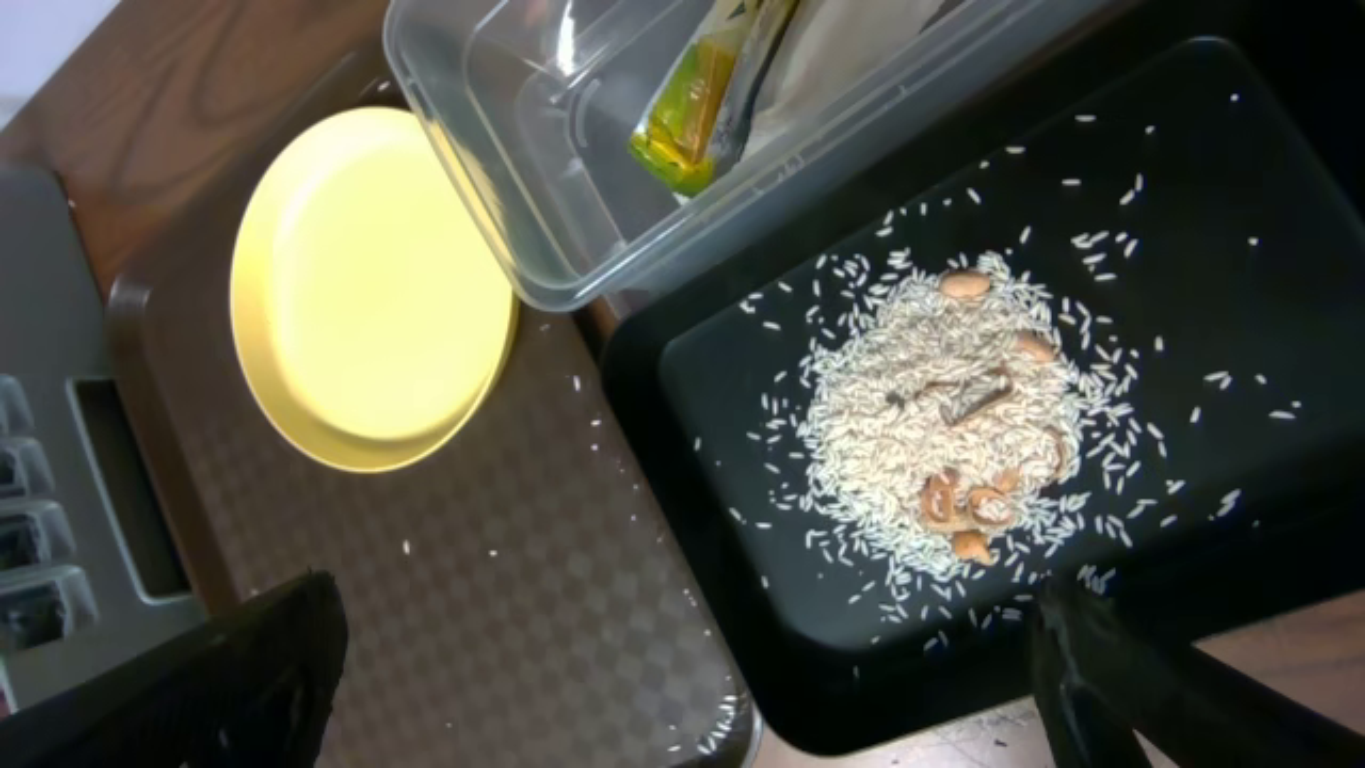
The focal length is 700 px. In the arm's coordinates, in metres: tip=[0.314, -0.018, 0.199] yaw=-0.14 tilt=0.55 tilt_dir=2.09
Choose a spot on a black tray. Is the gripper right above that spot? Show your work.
Black tray: at (1233, 568)
Going straight down, the gripper lands at: (852, 464)
Offset right in the image ≈ 0.129 m
Offset up in the image ≈ -0.029 m
Image right, in the arm's axes = (cos(yaw), sin(yaw)) = (cos(-0.14), sin(-0.14)) = (0.990, -0.140)
Image up, in the arm's axes = (-sin(yaw), cos(yaw)) = (0.140, 0.990)
Move = offset right × image right + offset up × image up = 0.129 × (0.990, -0.140) + (-0.029) × (0.140, 0.990) = (0.124, -0.047) m
Goal = tip + move = (0.314, -0.018) + (0.124, -0.047) = (0.438, -0.065) m
Distance to move = √(0.124² + (-0.047)²) = 0.133 m
Lined up (within 0.02 m)? 0.133 ≥ 0.02, so no
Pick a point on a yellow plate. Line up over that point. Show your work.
Yellow plate: at (372, 291)
Going straight down, the gripper lands at: (852, 464)
Offset right in the image ≈ -0.252 m
Offset up in the image ≈ 0.081 m
Image right, in the arm's axes = (cos(yaw), sin(yaw)) = (cos(-0.14), sin(-0.14)) = (0.990, -0.140)
Image up, in the arm's axes = (-sin(yaw), cos(yaw)) = (0.140, 0.990)
Move = offset right × image right + offset up × image up = -0.252 × (0.990, -0.140) + 0.081 × (0.140, 0.990) = (-0.238, 0.115) m
Goal = tip + move = (0.314, -0.018) + (-0.238, 0.115) = (0.076, 0.097) m
Distance to move = √((-0.238)² + 0.115²) = 0.264 m
Lined up before the move (within 0.02 m)? 0.264 ≥ 0.02, so no
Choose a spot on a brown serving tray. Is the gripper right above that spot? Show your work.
Brown serving tray: at (538, 658)
Going straight down, the gripper lands at: (852, 464)
Offset right in the image ≈ -0.151 m
Offset up in the image ≈ -0.104 m
Image right, in the arm's axes = (cos(yaw), sin(yaw)) = (cos(-0.14), sin(-0.14)) = (0.990, -0.140)
Image up, in the arm's axes = (-sin(yaw), cos(yaw)) = (0.140, 0.990)
Move = offset right × image right + offset up × image up = -0.151 × (0.990, -0.140) + (-0.104) × (0.140, 0.990) = (-0.164, -0.082) m
Goal = tip + move = (0.314, -0.018) + (-0.164, -0.082) = (0.150, -0.100) m
Distance to move = √((-0.164)² + (-0.082)²) = 0.183 m
Lined up (within 0.02 m)? 0.183 ≥ 0.02, so no
